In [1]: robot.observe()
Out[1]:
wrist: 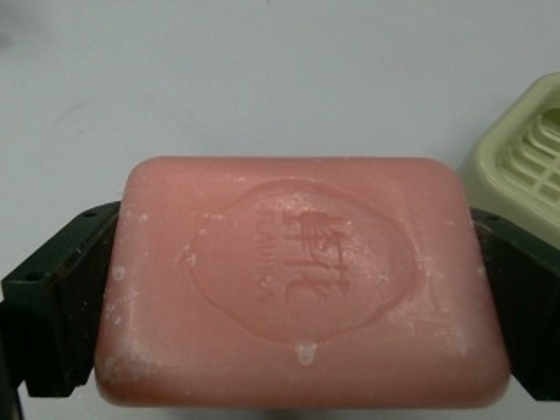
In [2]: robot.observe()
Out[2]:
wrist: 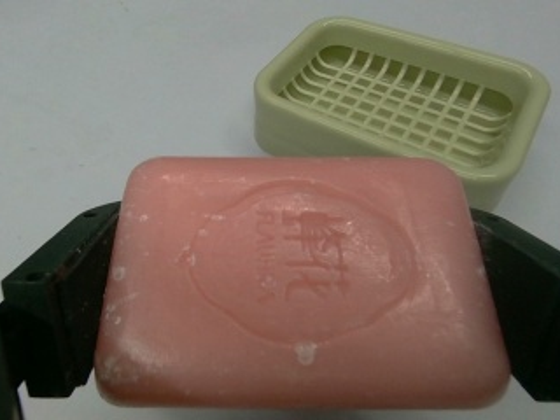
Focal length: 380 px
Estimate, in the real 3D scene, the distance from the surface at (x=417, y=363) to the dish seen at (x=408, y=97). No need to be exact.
Roughly 7 in

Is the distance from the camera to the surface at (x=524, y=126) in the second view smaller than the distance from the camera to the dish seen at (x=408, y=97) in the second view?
Yes

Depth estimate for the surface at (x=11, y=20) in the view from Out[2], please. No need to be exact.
Roughly 12 in

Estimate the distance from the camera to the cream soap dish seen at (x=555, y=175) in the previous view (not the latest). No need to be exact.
Roughly 6 in

